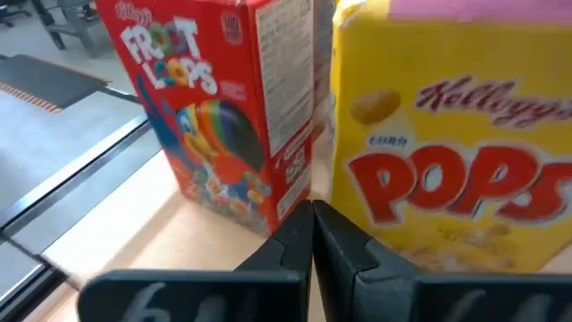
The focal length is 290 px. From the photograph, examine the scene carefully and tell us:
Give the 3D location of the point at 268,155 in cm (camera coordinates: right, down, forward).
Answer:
(-0.8, -0.3, 11.7)

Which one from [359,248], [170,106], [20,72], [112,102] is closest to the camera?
[359,248]

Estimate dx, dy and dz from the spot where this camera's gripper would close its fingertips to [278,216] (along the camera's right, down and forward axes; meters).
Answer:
(-0.015, 0.007, 0.037)

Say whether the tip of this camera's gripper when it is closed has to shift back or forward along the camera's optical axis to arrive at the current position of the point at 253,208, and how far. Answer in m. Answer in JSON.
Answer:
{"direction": "forward", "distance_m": 0.038}

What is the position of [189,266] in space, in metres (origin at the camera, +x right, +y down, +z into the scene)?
(-0.051, 0.054, 0.151)

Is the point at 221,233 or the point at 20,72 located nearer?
the point at 221,233

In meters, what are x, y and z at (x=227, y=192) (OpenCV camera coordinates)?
(-0.031, 0.015, 0.151)

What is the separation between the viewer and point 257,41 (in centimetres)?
8.6

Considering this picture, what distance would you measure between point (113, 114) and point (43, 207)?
2382 millimetres

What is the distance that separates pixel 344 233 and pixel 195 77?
0.251 feet

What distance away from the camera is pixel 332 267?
7.5cm

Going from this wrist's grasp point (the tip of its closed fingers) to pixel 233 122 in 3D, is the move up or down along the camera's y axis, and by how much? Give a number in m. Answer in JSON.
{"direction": "up", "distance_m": 0.035}

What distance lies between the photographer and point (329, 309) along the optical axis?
0.260 feet

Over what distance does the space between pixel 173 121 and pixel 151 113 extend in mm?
15

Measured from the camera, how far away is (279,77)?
10.2 centimetres

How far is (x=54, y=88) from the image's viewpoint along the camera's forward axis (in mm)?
2520

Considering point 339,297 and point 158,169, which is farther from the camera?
point 158,169

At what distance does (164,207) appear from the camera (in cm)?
18.1

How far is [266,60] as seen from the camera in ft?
0.302

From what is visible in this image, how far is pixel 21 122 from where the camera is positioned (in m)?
2.187

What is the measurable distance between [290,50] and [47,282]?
0.353m

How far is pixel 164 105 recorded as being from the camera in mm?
130

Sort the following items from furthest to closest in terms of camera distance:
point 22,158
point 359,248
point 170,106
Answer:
point 22,158, point 170,106, point 359,248

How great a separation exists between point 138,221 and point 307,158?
0.358ft

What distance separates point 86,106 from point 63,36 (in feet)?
5.821

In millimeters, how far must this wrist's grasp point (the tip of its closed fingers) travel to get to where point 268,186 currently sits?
28

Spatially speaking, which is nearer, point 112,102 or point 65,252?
point 65,252
